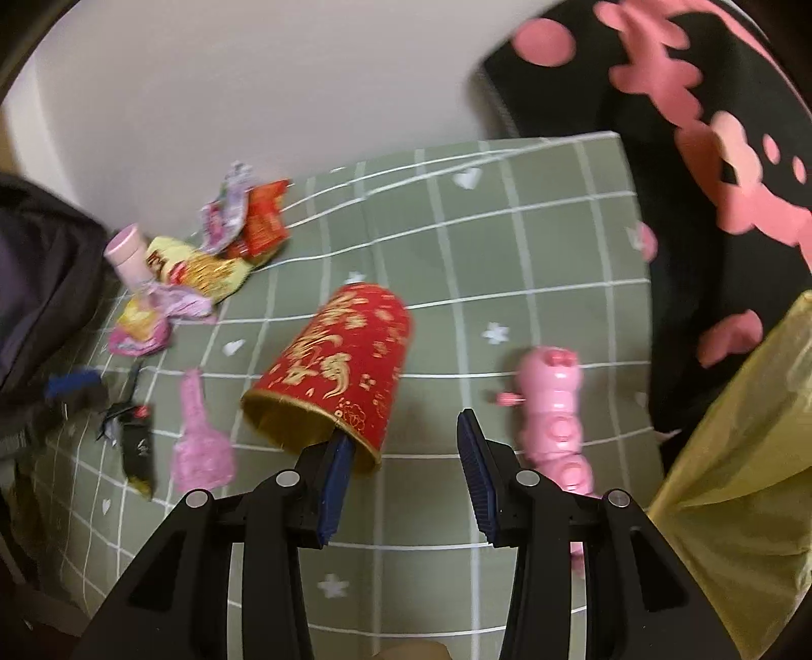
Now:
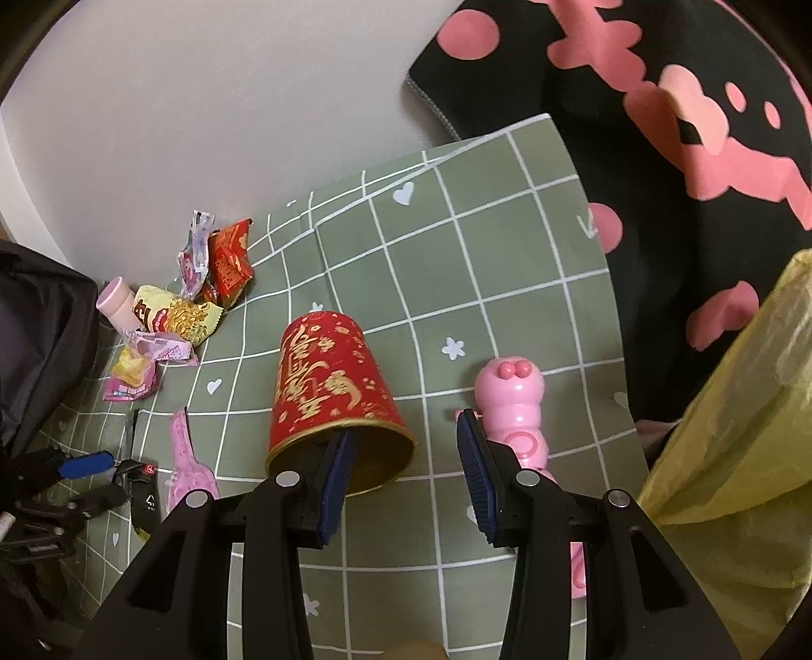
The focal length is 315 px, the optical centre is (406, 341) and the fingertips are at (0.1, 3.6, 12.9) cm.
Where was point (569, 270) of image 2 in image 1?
[614, 275]
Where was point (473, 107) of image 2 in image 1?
[536, 109]
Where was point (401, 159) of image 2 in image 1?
[463, 144]
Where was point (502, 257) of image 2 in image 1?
[554, 253]
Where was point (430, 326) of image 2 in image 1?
[476, 309]
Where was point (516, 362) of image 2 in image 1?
[563, 351]
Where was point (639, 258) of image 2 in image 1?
[667, 274]
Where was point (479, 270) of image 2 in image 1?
[531, 262]
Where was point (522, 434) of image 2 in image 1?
[562, 419]
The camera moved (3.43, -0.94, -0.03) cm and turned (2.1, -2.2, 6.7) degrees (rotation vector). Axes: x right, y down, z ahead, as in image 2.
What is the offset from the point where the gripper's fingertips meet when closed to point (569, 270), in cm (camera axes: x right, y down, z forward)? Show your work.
Match in image 1: (614, 275)
Lens distortion: too large to triangulate
Estimated depth ~ 14.4 cm
Right of the camera ~ 8.4 cm
Down from the camera ~ -3.7 cm
From the fingertips = (right, down, depth) - fingertips = (8.4, -3.7, 14.4) - (0.1, 3.6, 12.9) = (8.3, -7.3, 1.5) cm
Between the fingers? no
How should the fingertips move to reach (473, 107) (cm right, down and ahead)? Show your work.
Match in image 1: (536, 109)
Lens distortion: too large to triangulate
Estimated depth ~ 17.5 cm
Right of the camera ~ 4.8 cm
Down from the camera ~ -16.7 cm
From the fingertips = (right, down, depth) - fingertips = (4.8, -16.7, 17.5) - (0.1, 3.6, 12.9) = (4.7, -20.3, 4.6) cm
Between the fingers? no
